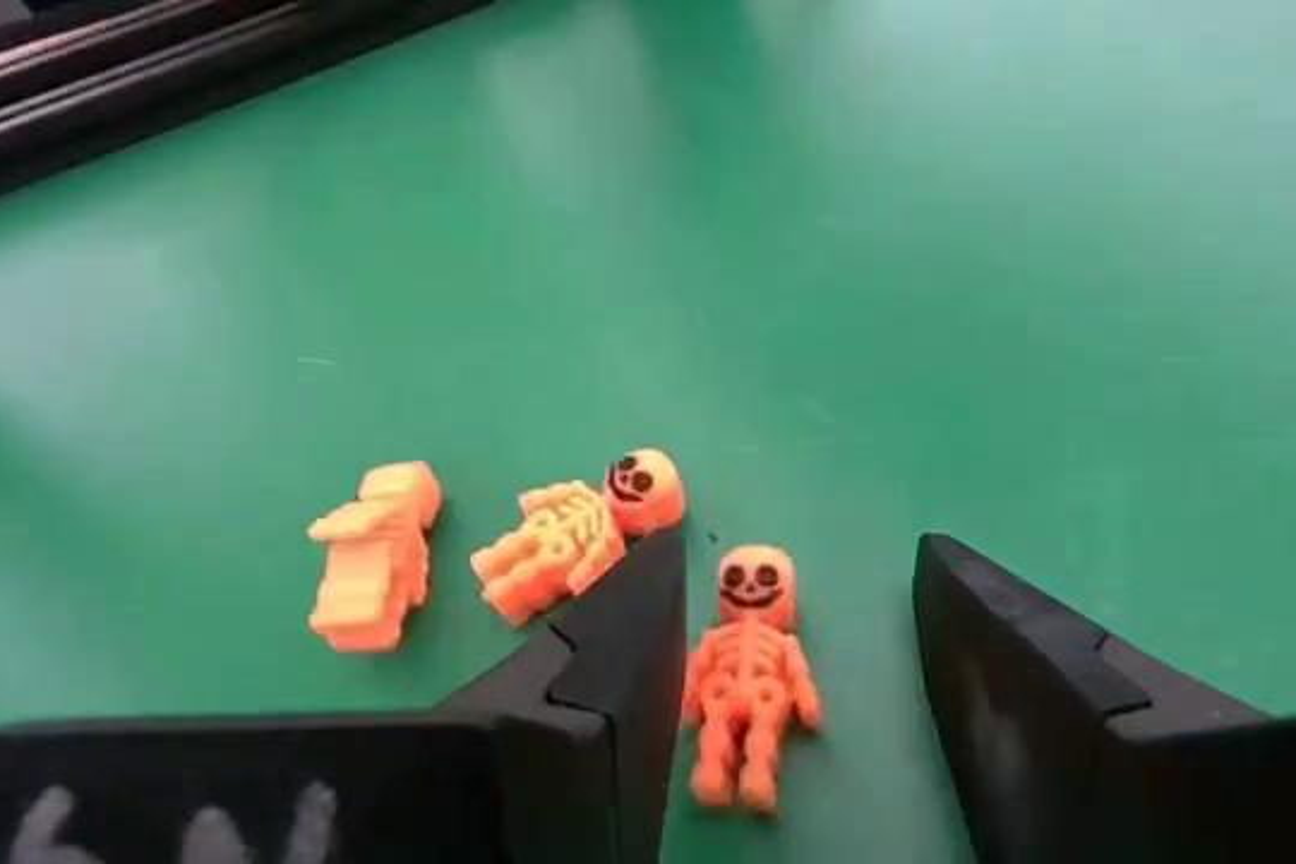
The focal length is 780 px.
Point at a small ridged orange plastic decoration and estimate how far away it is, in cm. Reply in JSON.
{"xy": [546, 562], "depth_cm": 11.7}
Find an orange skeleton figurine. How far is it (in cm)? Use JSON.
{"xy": [750, 685], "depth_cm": 10.5}
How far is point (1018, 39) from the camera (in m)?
0.216
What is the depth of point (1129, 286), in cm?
15.4
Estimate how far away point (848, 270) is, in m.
0.173
